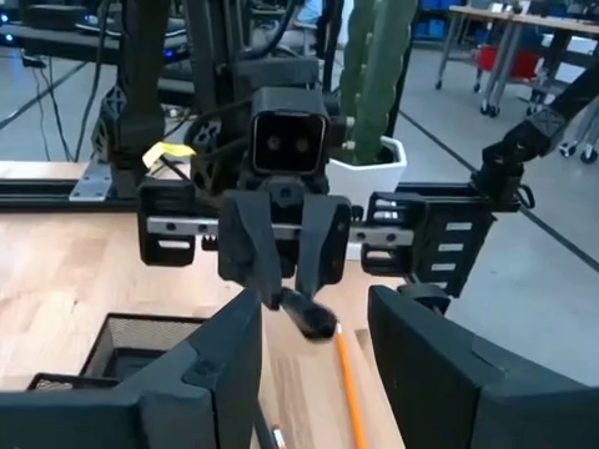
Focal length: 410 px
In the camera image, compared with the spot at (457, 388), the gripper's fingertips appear higher.
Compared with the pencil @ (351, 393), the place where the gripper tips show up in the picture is higher.
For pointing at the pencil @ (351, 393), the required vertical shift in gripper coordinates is down.
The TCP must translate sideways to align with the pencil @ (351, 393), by 5.6 cm to the right.
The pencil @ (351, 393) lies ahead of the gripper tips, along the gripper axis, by 18.7 cm.
